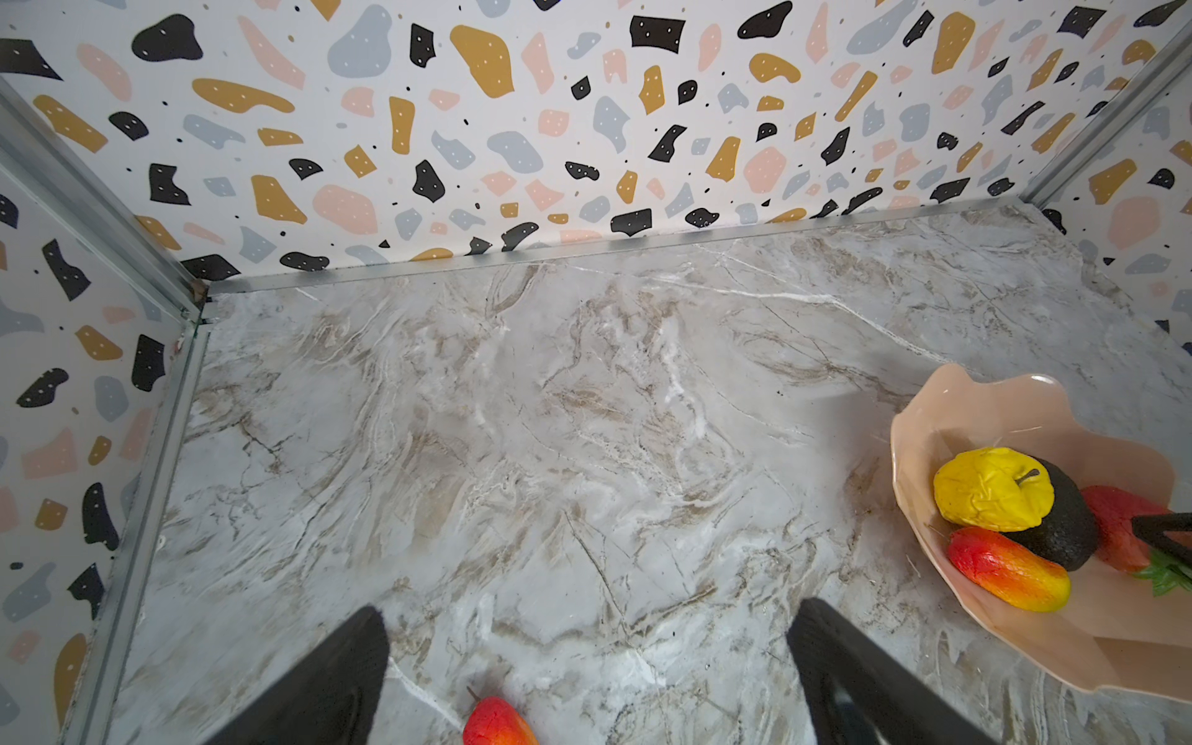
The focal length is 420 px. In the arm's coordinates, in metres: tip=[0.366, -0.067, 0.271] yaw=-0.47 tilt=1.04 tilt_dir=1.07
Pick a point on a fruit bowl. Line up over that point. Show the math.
Fruit bowl: at (1070, 647)
Spot straight below the gripper: (564, 666)
Gap right in the image ≈ 0.374 m
Gap up in the image ≈ 0.007 m
Image right, in the arm's axes = (cos(yaw), sin(yaw)) = (cos(-0.47), sin(-0.47)) = (0.892, -0.453)
Image up, in the arm's axes = (-sin(yaw), cos(yaw)) = (0.453, 0.892)
Move = gap right × image right + gap up × image up = 0.374 × (0.892, -0.453) + 0.007 × (0.453, 0.892) = (0.337, -0.163) m
Goal = tip + move = (0.366, -0.067) + (0.337, -0.163) = (0.703, -0.230) m
Length of the move = √(0.337² + (-0.163)²) = 0.374 m
Already lined up (within 0.02 m)? 0.374 ≥ 0.02, so no
